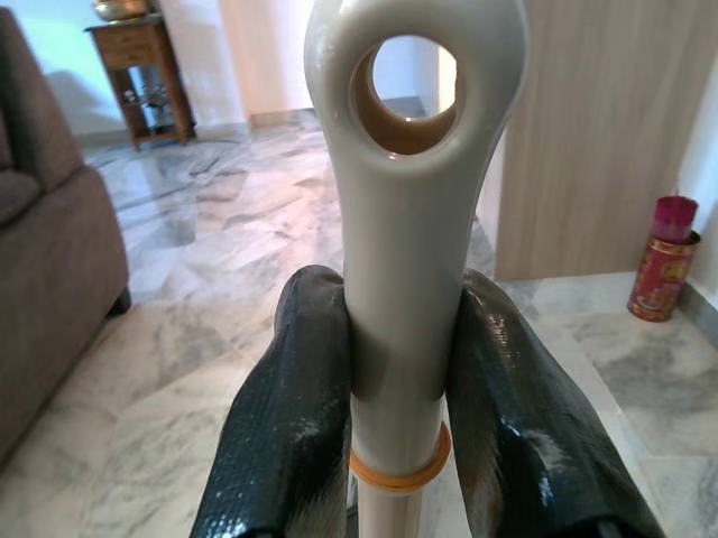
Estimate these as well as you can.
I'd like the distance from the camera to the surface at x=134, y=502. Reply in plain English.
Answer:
The surface at x=134, y=502 appears at a camera distance of 880 millimeters.
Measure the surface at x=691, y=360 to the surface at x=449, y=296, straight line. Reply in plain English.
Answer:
distance from the surface at x=691, y=360 to the surface at x=449, y=296 is roughly 1188 millimeters
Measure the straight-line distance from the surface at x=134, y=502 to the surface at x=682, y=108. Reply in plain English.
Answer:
The distance separating the surface at x=134, y=502 and the surface at x=682, y=108 is roughly 1402 millimeters.
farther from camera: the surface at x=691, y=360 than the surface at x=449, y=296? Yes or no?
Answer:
Yes.
